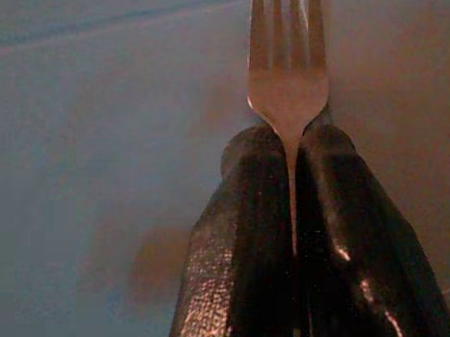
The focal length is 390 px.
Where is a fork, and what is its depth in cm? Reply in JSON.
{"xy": [288, 78], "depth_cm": 11.3}
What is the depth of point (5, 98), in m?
0.115
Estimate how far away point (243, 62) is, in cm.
11.7
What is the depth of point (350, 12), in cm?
12.6
